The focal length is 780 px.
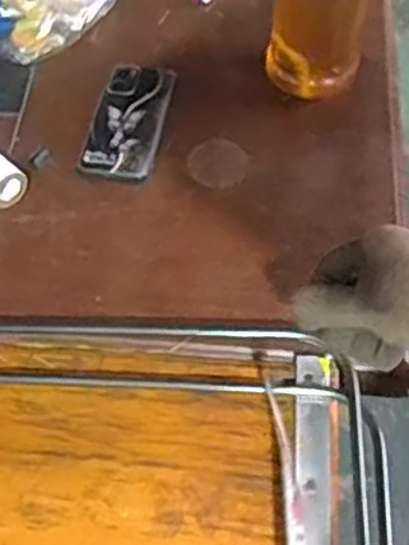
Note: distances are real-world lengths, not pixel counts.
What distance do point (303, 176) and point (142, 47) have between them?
0.27 meters

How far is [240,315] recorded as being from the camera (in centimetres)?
71.5

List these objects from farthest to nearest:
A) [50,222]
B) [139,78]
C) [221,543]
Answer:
1. [139,78]
2. [50,222]
3. [221,543]

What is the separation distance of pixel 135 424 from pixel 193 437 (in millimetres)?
50

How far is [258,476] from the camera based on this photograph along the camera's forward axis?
24.51 inches

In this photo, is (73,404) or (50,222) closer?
(73,404)

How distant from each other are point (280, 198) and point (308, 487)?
306 millimetres

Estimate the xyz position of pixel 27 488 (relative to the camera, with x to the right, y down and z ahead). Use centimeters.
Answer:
(-14.3, 17.5, 62.2)

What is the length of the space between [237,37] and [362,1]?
0.21 metres

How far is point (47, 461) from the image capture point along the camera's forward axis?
2.088 ft

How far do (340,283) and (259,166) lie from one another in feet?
0.89

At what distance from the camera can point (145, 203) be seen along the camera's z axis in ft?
2.56

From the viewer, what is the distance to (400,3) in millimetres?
2044

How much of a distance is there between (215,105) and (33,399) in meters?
0.39

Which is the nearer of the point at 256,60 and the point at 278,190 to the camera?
the point at 278,190

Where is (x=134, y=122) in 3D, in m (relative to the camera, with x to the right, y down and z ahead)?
(-0.074, -0.158, 0.831)

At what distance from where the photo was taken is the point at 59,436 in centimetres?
64.9

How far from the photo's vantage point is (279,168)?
81.5 centimetres

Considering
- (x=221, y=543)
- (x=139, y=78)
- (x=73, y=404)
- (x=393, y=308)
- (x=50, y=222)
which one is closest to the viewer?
(x=393, y=308)

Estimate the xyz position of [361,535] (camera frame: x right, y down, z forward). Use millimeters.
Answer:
(122, 205, 599)

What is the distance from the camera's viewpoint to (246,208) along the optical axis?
790 mm

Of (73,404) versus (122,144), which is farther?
(122,144)

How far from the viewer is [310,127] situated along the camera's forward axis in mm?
836
